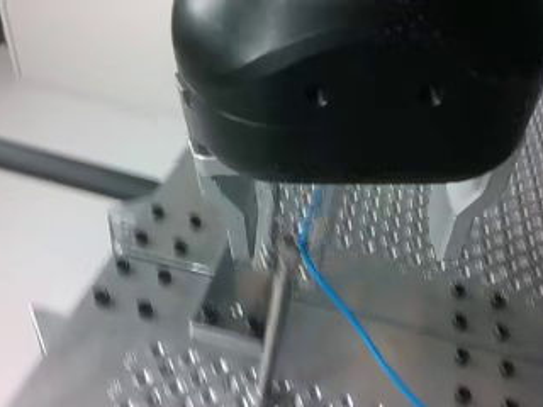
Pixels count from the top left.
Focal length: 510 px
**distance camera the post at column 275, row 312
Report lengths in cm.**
25.5 centimeters

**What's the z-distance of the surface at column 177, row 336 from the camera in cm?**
33.3 centimeters

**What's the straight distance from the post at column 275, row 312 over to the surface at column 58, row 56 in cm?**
174.7 centimeters

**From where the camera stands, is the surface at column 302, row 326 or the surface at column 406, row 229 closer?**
the surface at column 302, row 326

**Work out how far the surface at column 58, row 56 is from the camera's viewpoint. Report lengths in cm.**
176.3 centimeters

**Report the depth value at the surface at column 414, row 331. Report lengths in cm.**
35.5 centimeters

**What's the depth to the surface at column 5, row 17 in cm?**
171.8 centimeters

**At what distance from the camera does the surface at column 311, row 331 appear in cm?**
34.6 centimeters

